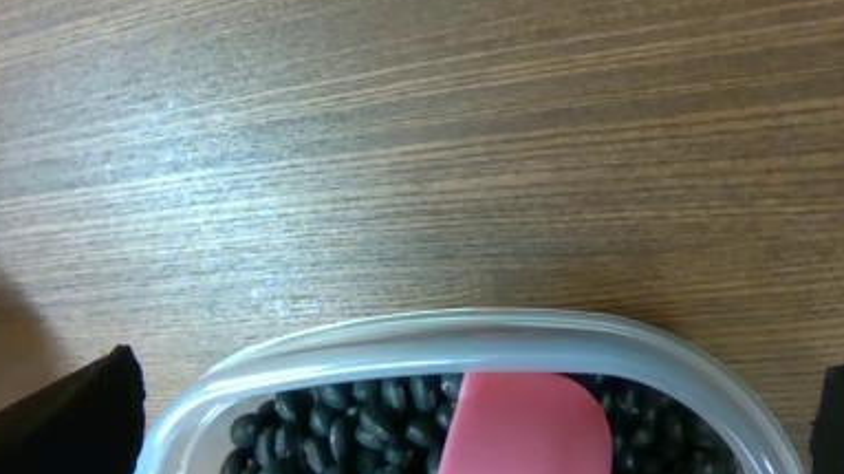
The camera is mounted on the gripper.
Robot, how far up or down in your own frame do you need to shift to line up with the pink scoop? Use cm. Leave out the unit. Count down as positive.
5.2
Determine the left-right offset of the pink scoop from the fingertips. Use cm. Leave out the unit. Use signs: + is right.
0.7
How far forward until the jaws are level with the pink scoop? Use cm. Leave out the unit.
3.3
